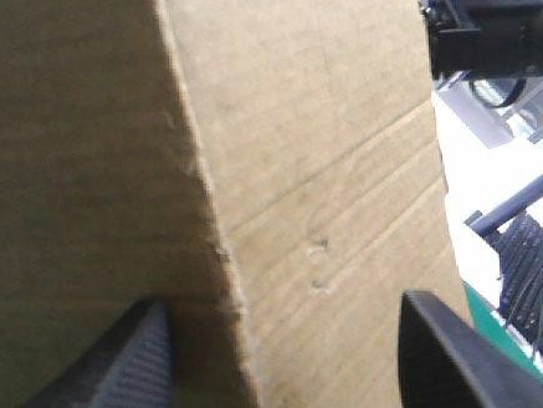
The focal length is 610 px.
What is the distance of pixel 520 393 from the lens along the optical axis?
0.081 meters

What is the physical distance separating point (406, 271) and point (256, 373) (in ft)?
0.260

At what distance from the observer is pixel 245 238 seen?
4.65 inches

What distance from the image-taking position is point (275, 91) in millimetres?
128

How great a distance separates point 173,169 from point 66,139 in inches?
0.87

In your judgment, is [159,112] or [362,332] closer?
[159,112]

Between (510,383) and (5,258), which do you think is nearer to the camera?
(510,383)

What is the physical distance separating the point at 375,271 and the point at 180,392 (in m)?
0.066

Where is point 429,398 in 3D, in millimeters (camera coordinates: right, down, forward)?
(25, 31, 101)

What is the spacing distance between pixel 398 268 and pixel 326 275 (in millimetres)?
44

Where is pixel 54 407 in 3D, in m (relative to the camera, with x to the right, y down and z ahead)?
(-0.028, 0.026, 0.081)

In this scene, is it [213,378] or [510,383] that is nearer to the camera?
[510,383]

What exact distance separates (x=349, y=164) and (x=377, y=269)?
1.24 inches

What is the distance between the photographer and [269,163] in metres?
0.126

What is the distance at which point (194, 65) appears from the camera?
0.106 meters

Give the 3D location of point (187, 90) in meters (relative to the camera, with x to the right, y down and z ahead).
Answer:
(-0.014, -0.019, 0.104)

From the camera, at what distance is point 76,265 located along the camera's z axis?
12.4cm

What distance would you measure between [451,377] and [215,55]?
0.067 m

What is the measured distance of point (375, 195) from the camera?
0.169 metres

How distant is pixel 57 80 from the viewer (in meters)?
0.109

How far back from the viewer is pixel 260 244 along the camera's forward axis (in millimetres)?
123
